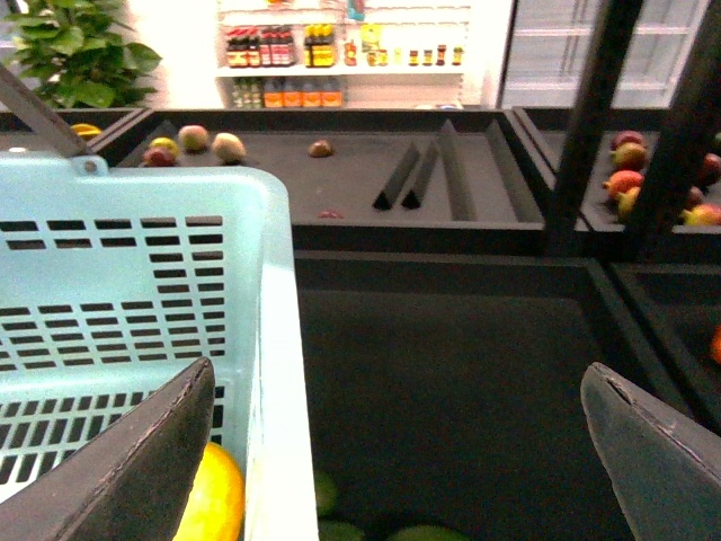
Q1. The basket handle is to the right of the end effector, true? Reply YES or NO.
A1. NO

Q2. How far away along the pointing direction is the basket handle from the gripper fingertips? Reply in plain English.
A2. 19.4 cm or so.

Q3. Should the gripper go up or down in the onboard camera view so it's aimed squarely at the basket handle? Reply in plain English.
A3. I'd say up.

